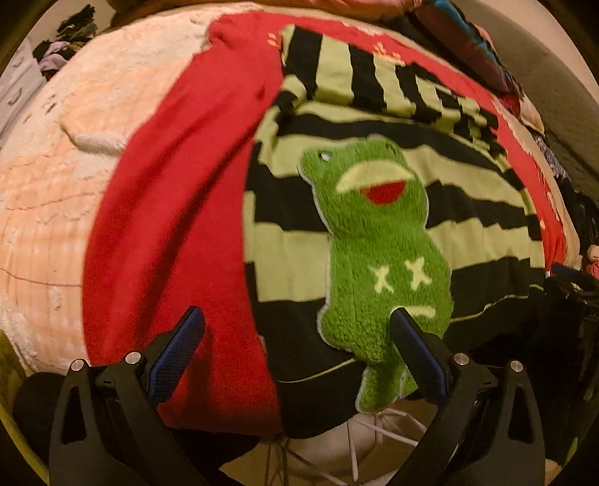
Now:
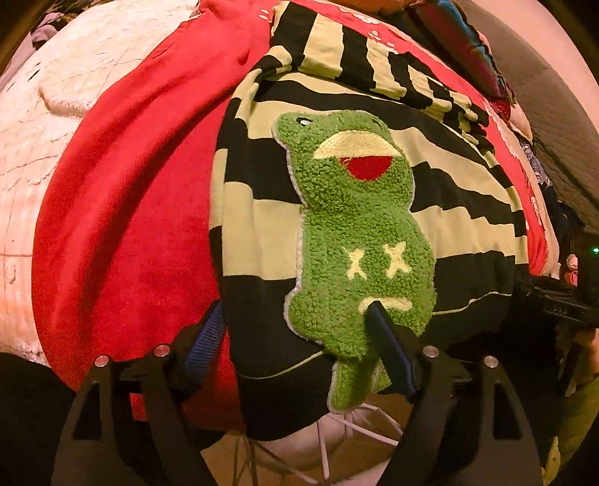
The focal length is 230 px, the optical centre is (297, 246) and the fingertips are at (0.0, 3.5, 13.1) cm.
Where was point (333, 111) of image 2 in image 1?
[349, 140]
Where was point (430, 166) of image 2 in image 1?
[442, 184]
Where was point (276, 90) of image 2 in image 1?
[295, 123]
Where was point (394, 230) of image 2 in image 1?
[412, 247]
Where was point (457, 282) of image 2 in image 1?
[473, 289]
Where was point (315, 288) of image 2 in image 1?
[341, 304]
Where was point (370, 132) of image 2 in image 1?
[384, 159]
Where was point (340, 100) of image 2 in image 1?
[355, 127]
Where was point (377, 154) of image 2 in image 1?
[392, 180]
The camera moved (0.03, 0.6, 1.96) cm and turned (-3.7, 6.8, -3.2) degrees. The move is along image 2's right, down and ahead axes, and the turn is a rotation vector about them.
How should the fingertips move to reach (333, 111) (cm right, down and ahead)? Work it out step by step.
In image 1: (349, 140)
Lens distortion: too large to triangulate
Estimated depth: about 15.4 cm
Right of the camera: about 2.7 cm
Down from the camera: about -10.4 cm
Offset = (right, down, depth) - fingertips = (2.7, -10.4, 15.4) - (0.0, 3.5, 13.1) = (2.7, -13.9, 2.3) cm
Between the fingers? no
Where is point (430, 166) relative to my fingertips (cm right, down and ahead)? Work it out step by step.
In image 1: (442, 184)
Lens distortion: too large to triangulate
Estimated depth: about 17.3 cm
Right of the camera: about 12.0 cm
Down from the camera: about -7.2 cm
Offset = (right, down, depth) - fingertips = (12.0, -7.2, 17.3) - (0.0, 3.5, 13.1) = (12.0, -10.7, 4.2) cm
Between the fingers? no
